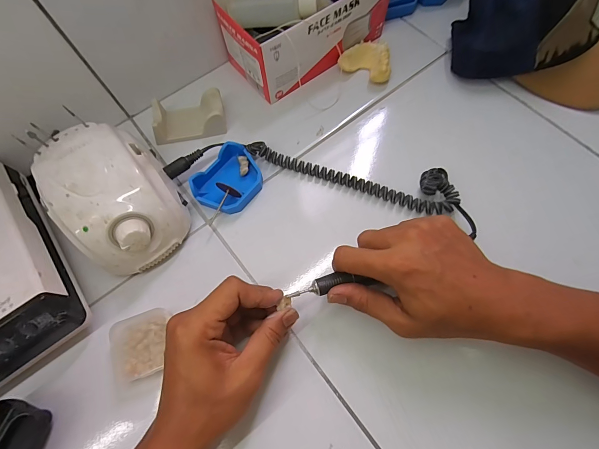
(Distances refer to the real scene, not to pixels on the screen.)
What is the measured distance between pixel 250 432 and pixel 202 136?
1.070 feet

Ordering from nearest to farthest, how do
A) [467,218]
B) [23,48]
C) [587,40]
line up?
1. [467,218]
2. [587,40]
3. [23,48]

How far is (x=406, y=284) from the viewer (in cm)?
23.5

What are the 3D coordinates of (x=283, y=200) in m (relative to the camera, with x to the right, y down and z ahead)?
(-0.019, -0.029, 0.358)

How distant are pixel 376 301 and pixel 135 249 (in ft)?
0.726

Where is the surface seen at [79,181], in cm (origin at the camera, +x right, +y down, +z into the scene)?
(-20.1, -3.9, 27.8)

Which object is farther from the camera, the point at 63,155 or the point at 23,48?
the point at 23,48

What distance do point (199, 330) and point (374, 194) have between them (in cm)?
22.9

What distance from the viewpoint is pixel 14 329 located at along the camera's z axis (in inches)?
9.90

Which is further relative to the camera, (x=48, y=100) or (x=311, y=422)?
(x=48, y=100)

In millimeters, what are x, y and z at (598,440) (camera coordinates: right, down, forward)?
(249, 180, 254)

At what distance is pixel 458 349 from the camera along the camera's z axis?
0.276 m

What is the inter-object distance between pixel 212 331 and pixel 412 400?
191 millimetres

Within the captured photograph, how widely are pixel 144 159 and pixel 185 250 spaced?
0.103 m

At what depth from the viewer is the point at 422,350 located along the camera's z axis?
0.931ft

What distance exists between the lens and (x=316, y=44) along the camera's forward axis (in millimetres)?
369

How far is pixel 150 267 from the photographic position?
322 mm

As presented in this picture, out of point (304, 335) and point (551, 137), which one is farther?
point (551, 137)

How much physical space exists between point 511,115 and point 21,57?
65.9 cm

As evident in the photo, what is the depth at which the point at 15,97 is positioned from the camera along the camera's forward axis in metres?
0.407

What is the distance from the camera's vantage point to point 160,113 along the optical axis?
1.250ft

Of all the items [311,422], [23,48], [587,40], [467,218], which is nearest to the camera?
[311,422]

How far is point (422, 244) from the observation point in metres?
0.242
